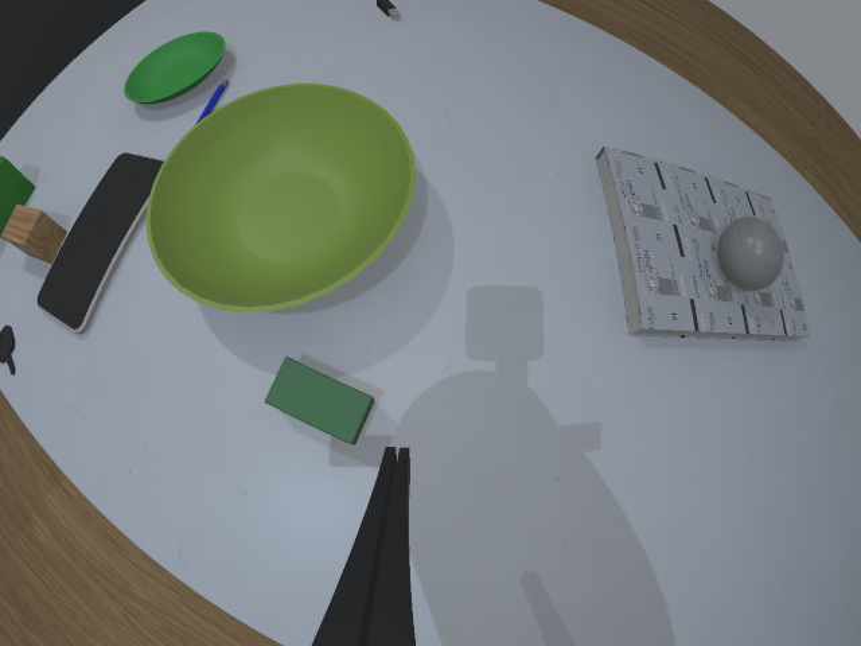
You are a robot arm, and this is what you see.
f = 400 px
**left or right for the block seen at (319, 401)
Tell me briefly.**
My answer: left.

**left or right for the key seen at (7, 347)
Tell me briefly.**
My answer: left.

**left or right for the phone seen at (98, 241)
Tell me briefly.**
My answer: left.

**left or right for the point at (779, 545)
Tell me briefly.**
My answer: right.

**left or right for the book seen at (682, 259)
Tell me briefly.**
My answer: right.

